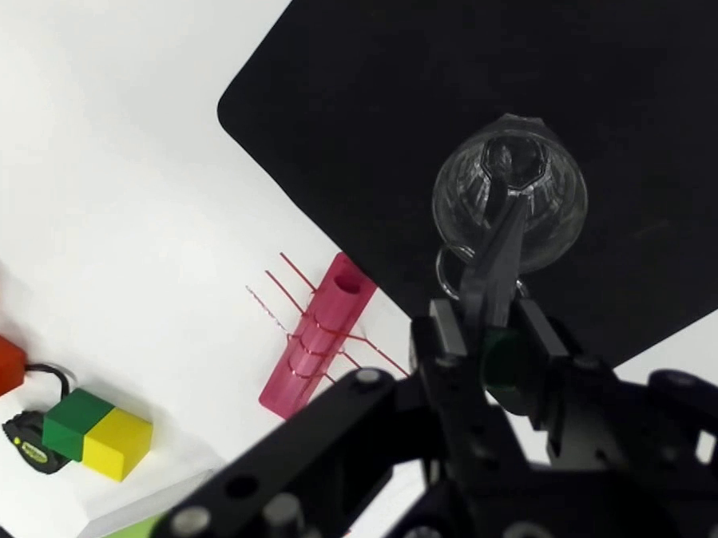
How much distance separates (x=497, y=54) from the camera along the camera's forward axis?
14.21 inches

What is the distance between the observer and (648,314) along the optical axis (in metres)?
0.404

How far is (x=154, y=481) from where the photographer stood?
0.662 meters

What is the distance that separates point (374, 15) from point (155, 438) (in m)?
0.506

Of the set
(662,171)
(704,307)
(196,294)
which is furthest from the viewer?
(196,294)

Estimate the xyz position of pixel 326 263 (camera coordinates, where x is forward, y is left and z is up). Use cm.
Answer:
(46.7, 2.8, 0.5)

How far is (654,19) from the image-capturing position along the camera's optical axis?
0.328 m

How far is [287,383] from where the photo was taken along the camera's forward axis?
51.1 centimetres

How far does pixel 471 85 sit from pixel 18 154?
0.414 m

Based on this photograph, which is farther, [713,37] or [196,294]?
[196,294]

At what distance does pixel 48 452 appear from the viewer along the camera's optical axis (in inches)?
25.36

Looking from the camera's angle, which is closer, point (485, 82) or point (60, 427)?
point (485, 82)

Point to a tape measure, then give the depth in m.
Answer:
(33, 446), 0.648 m

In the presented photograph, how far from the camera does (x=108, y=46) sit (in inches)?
17.39

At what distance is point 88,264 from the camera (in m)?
0.545

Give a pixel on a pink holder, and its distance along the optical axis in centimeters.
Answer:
[319,336], 47.3 centimeters

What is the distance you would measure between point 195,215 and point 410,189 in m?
0.196

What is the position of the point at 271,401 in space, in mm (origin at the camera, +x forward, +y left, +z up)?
(530, 83, -128)

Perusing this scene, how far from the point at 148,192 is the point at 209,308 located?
0.391ft
